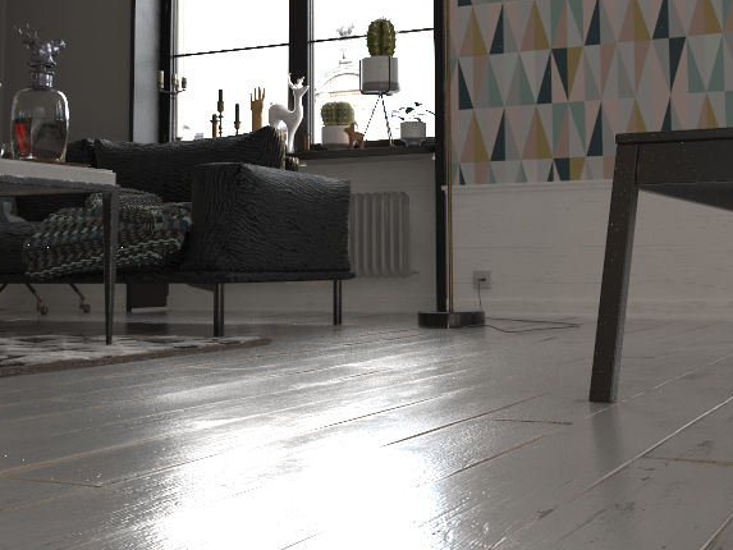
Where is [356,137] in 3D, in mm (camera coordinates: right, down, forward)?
(-50, -672, 5502)

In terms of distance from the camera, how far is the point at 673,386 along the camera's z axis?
84.3 inches

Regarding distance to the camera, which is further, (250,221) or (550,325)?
(550,325)

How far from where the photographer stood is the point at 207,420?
5.73ft

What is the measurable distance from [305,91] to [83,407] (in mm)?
3903

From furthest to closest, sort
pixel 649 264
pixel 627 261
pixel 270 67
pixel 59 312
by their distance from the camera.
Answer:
1. pixel 270 67
2. pixel 59 312
3. pixel 649 264
4. pixel 627 261

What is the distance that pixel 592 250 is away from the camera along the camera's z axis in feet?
16.1

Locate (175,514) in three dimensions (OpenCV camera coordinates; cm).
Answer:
(-18, 22, 108)

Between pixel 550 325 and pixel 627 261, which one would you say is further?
pixel 550 325

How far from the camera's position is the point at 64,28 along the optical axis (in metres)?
6.28

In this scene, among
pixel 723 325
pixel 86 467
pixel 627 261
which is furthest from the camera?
pixel 723 325

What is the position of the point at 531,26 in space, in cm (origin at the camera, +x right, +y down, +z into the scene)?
(75, -112, 501)

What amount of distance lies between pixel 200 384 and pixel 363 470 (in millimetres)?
1025

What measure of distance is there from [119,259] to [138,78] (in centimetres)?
241

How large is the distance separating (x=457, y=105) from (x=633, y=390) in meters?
3.26

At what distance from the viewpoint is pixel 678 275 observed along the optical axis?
4.73 meters

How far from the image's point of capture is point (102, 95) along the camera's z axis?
6150 mm

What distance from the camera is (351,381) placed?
2314 millimetres

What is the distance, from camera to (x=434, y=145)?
524 cm

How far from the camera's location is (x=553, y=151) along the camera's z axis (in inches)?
196

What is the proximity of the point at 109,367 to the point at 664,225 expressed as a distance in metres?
2.82

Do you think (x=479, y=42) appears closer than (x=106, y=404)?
No

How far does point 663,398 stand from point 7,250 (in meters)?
2.86
